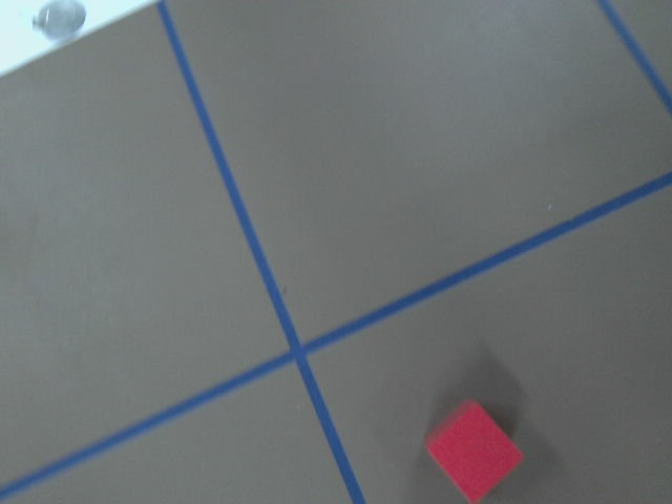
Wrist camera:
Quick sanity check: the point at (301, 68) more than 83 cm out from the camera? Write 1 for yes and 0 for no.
0
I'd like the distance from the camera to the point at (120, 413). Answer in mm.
437 mm.
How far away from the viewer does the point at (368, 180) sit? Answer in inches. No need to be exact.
18 in.
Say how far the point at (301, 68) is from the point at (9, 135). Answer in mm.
317 mm.
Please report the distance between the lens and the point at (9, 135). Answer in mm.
513 mm.
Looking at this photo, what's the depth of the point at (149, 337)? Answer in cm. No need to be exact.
45 cm.
